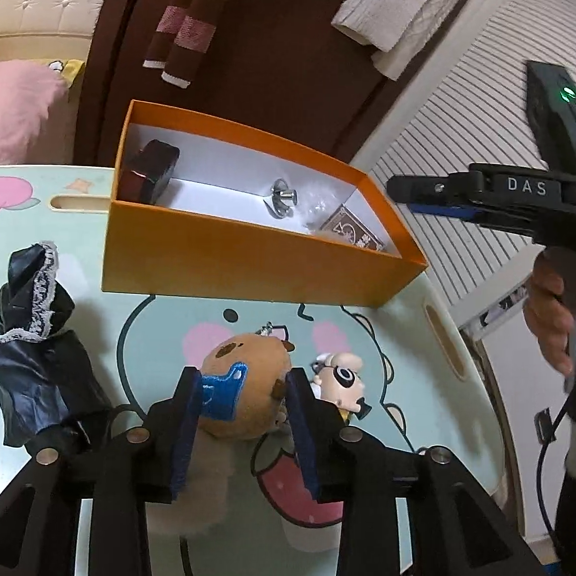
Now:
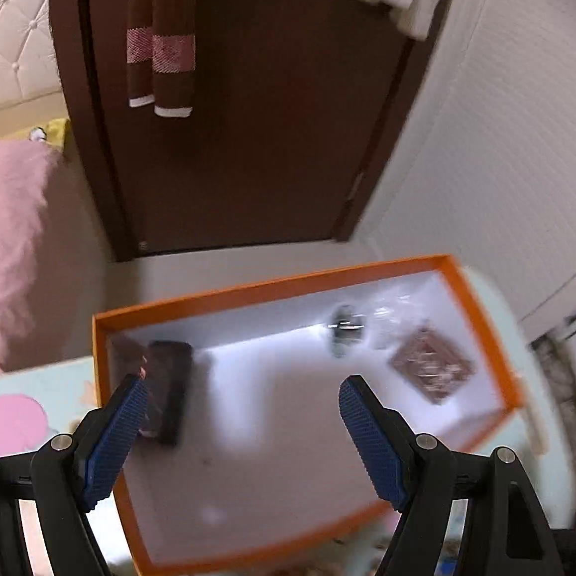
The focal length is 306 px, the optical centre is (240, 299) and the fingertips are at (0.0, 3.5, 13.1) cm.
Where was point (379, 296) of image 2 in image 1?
[312, 188]
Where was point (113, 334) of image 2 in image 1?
[132, 123]
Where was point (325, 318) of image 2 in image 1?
[267, 190]
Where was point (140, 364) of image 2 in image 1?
[138, 154]
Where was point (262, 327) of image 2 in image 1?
[222, 173]
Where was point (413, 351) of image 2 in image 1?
[335, 219]
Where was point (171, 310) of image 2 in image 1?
[173, 117]
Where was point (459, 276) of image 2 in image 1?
[376, 190]
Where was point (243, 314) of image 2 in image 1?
[214, 148]
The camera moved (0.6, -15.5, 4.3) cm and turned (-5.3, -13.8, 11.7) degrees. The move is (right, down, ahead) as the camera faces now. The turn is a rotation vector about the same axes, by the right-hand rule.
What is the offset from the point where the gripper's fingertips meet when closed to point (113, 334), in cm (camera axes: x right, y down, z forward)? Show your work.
In image 1: (132, 123)
Lens distortion: too large to triangulate
Estimated depth ~ 15.3 cm
Right of the camera ~ -6.8 cm
Down from the camera ~ 1.9 cm
From the fingertips = (right, down, depth) - fingertips = (-6.8, 1.9, 15.3) - (0.0, 3.5, 13.1) = (-6.8, -1.6, 2.2) cm
Between the fingers? no
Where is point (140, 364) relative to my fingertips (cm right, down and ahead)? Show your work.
In image 1: (138, 154)
Lens distortion: too large to triangulate
Estimated depth ~ 16.8 cm
Right of the camera ~ -5.8 cm
Down from the camera ~ 3.8 cm
From the fingertips = (right, down, depth) - fingertips = (-5.8, 3.8, 16.8) - (0.0, 3.5, 13.1) = (-5.8, 0.3, 3.7) cm
Between the fingers? no
